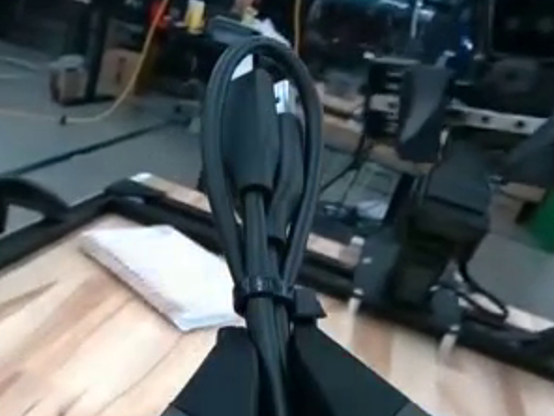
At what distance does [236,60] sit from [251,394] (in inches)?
2.81

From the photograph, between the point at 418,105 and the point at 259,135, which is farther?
the point at 418,105

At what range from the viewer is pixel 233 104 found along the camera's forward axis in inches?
4.92

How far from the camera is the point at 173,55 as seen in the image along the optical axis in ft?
14.831

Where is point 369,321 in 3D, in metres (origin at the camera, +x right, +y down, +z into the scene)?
(0.098, 0.123, 0.661)

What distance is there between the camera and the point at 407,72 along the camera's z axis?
39.5 centimetres

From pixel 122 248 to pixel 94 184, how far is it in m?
2.564

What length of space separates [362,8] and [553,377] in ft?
14.112

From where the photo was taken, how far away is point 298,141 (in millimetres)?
126

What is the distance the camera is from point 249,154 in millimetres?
118

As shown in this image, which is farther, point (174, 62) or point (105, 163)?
point (174, 62)

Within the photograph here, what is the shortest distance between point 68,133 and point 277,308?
12.600ft

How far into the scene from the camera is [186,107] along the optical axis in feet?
15.682

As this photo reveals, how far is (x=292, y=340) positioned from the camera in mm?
98

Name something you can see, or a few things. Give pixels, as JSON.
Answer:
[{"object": "black cable", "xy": [259, 133]}]

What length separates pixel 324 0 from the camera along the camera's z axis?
4.632 metres

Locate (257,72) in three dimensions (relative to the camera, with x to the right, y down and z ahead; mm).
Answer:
(-4, -28, 126)

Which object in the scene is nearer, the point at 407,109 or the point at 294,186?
the point at 294,186
